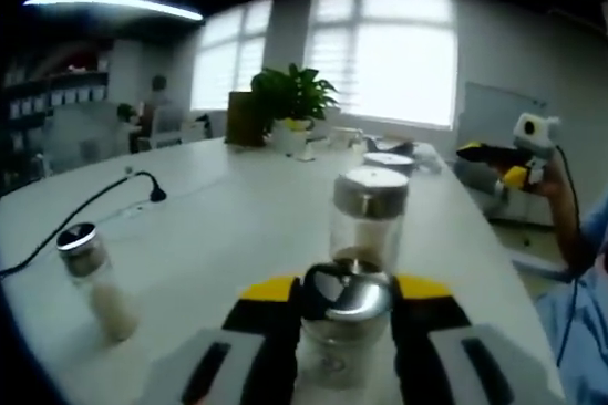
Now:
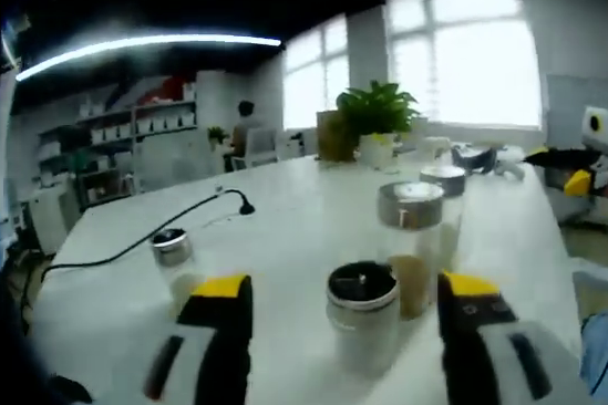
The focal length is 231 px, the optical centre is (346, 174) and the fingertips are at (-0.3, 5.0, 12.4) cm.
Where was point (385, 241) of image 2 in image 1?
[342, 230]
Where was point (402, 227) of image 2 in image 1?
[365, 214]
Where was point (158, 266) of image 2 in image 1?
[69, 276]
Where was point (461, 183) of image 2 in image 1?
[408, 171]
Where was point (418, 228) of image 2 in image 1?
[384, 215]
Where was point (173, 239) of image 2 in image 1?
[82, 238]
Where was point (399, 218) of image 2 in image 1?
[361, 204]
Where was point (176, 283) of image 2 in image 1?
[93, 299]
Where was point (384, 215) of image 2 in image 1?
[343, 201]
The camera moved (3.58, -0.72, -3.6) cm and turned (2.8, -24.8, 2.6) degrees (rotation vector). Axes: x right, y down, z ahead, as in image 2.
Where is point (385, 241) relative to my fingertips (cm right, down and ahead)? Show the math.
Same point in image 1: (342, 230)
Lens distortion: small
Without the rotation = (342, 230) rotated by (-2.8, 24.8, -2.6) degrees = (452, 246)
Shift in x = 452 - 385 = 67 px
Pixels from centre = 452 - 346 = 106 px
Depth = (focal length * move right - pixels from centre * move ahead) / shift = (231 * 3.58 - 106 * (-3.6)) / 67 = (826.98 - (-381.6)) / 67 = 1208.58 / 67 = 18.0 cm
Right of the camera ≈ 3.2 cm
Down from the camera ≈ 5.5 cm
Offset = (right, down, depth) - fingertips = (3.2, 5.5, 18.0) - (-0.3, 5.0, 12.4) = (3.5, 0.5, 5.6) cm
Is that point where the fingertips would close? no
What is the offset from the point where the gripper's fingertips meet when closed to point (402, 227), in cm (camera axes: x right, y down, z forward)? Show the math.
Same point in image 1: (365, 214)
Lens distortion: small
Without the rotation = (365, 214) rotated by (-2.8, 24.8, -2.6) degrees = (480, 229)
Shift in x = 480 - 402 = 78 px
Pixels from centre = 480 - 346 = 134 px
Depth = (focal length * move right - pixels from centre * move ahead) / shift = (231 * 3.58 - 134 * (-3.6)) / 78 = (826.98 - (-482.4)) / 78 = 1309.38 / 78 = 16.8 cm
Right of the camera ≈ 4.3 cm
Down from the camera ≈ 4.0 cm
Offset = (right, down, depth) - fingertips = (4.3, 4.0, 16.8) - (-0.3, 5.0, 12.4) = (4.6, -1.0, 4.4) cm
Is that point where the fingertips would close? no
